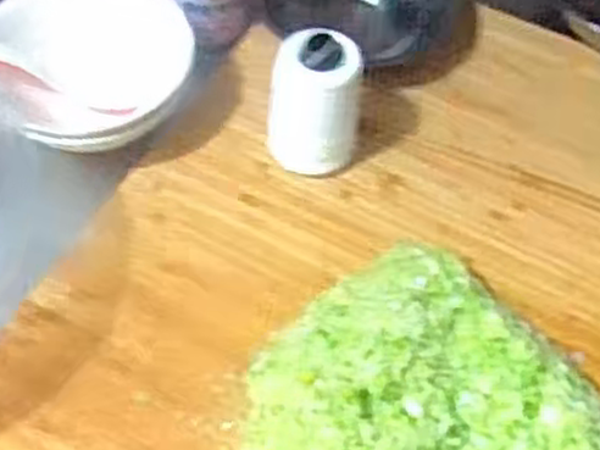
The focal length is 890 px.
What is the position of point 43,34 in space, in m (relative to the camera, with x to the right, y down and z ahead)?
(-0.191, -0.140, 0.676)

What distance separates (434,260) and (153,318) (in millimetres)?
192

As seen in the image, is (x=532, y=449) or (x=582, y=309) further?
(x=582, y=309)

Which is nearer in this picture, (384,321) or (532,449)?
(532,449)

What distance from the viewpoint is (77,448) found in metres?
0.55

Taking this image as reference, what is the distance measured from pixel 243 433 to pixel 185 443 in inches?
1.43

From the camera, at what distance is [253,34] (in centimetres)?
74.1

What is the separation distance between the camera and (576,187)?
0.67 metres

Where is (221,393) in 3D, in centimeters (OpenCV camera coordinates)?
(-5.1, 10.9, 56.8)

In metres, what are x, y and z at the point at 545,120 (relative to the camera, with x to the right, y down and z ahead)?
(0.188, -0.079, 0.698)

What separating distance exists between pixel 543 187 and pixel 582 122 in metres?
0.07

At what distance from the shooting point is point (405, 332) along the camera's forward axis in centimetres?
53.1

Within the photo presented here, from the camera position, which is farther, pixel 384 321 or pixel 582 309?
pixel 582 309

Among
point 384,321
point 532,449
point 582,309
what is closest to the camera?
point 532,449

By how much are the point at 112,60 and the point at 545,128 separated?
1.097ft

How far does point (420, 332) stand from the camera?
533mm

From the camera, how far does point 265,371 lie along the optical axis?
1.853 ft

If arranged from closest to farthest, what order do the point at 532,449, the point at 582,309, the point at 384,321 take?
the point at 532,449 → the point at 384,321 → the point at 582,309

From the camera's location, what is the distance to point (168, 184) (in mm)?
666

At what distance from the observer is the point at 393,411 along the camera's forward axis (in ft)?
1.64

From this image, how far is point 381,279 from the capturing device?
0.58 m

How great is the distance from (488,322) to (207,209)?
8.68 inches

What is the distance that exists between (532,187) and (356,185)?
5.09 inches
